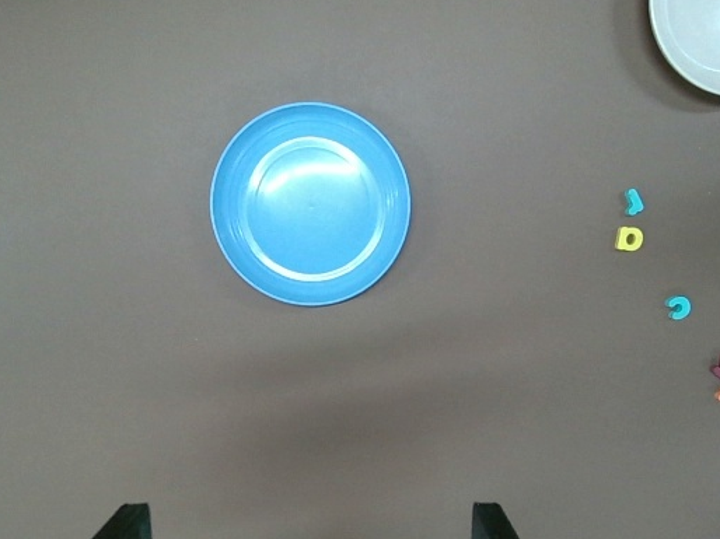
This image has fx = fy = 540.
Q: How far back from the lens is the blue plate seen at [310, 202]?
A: 21.8 in.
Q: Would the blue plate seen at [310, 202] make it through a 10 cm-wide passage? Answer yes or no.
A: No.
